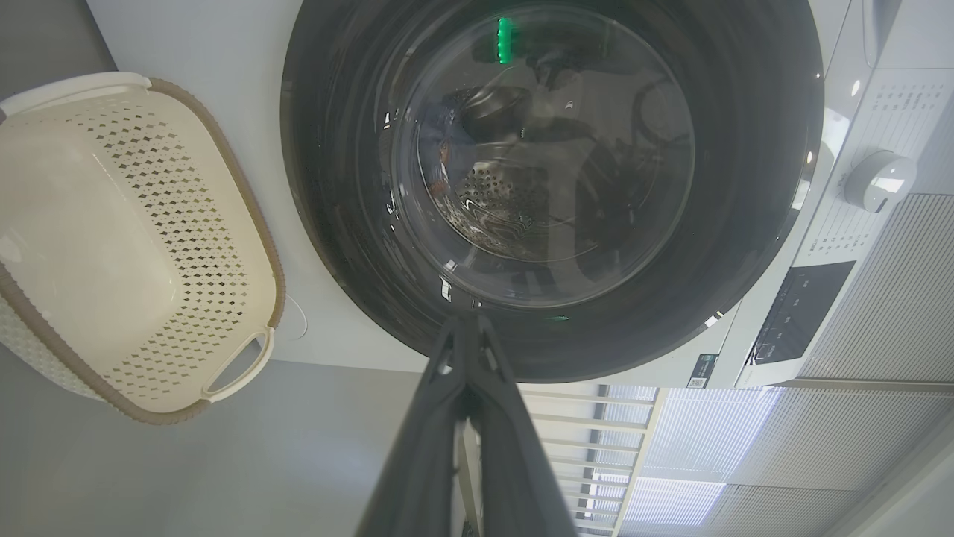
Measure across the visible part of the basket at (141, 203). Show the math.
Real size ≈ 28.2 cm
Edges: (141, 77), (141, 421)
Size in pixels = 421 - 77 = 344 px
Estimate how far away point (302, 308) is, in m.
0.495
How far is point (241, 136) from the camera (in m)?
0.371
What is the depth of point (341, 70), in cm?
29.4
